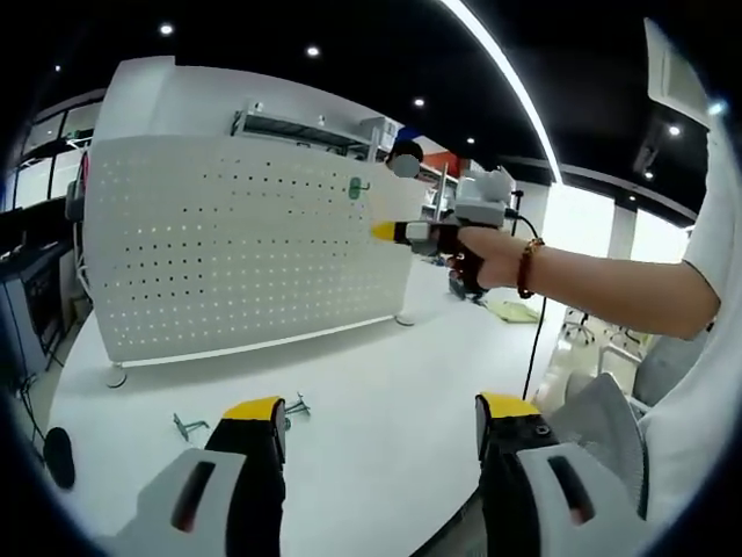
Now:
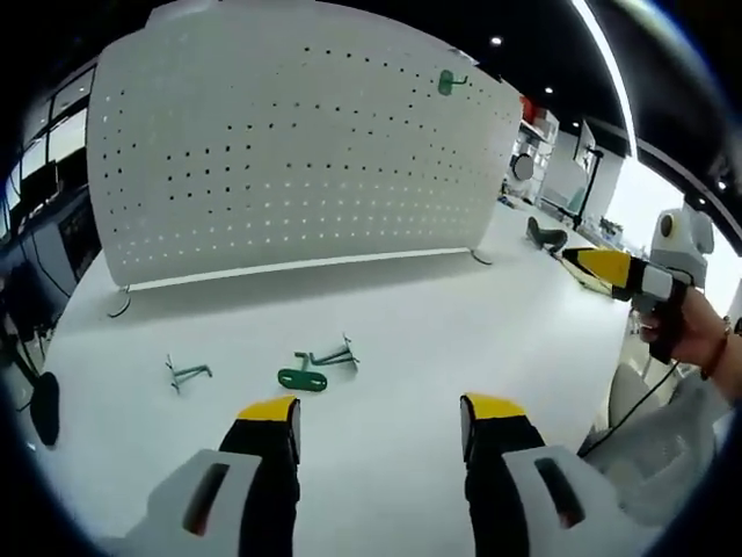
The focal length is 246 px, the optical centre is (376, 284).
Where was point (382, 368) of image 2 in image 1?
[327, 412]
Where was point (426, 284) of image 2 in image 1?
[356, 351]
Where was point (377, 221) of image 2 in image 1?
[312, 307]
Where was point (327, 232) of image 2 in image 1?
[275, 320]
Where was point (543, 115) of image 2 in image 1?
[467, 165]
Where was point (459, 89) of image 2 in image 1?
[365, 193]
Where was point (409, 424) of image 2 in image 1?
[352, 445]
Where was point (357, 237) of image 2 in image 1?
[298, 321]
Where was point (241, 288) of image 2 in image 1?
[216, 366]
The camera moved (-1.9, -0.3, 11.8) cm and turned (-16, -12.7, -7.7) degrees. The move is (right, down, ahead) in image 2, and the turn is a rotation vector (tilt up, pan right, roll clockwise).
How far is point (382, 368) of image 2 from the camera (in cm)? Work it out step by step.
In image 1: (327, 412)
Lens distortion: too large to triangulate
Estimated depth ~ 24.3 cm
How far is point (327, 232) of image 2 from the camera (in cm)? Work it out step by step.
In image 1: (275, 320)
Lens distortion: too large to triangulate
Estimated depth ~ 34.9 cm
